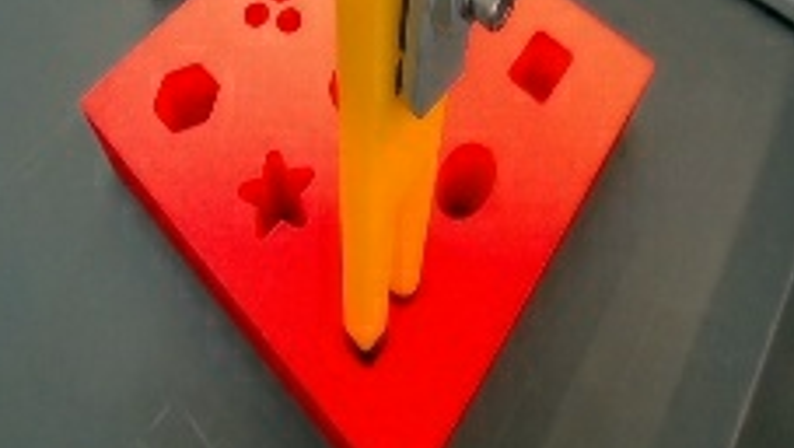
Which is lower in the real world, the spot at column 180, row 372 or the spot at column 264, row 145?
spot at column 180, row 372
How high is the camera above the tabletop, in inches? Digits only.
11.2
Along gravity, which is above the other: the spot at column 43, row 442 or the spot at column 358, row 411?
spot at column 358, row 411
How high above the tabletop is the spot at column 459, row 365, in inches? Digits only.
1.9
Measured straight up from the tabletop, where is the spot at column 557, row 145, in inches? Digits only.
1.9
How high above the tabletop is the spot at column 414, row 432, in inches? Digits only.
1.9
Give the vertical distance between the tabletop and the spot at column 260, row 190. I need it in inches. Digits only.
1.6
